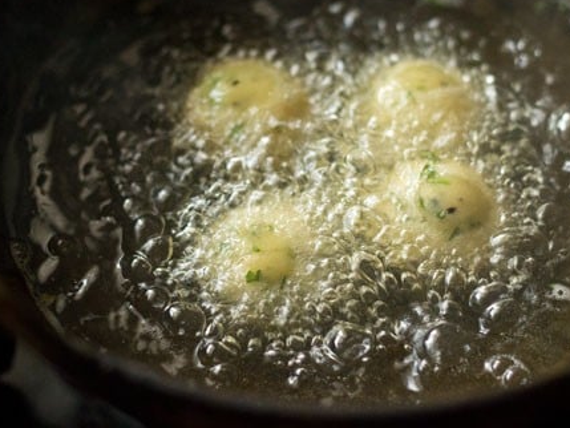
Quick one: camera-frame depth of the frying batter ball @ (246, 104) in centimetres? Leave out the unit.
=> 44.2
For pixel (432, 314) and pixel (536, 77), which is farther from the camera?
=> pixel (536, 77)
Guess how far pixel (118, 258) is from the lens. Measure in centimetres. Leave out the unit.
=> 41.1
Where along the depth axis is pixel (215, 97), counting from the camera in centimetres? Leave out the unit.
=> 44.5
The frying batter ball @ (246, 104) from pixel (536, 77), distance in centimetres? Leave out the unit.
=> 9.9
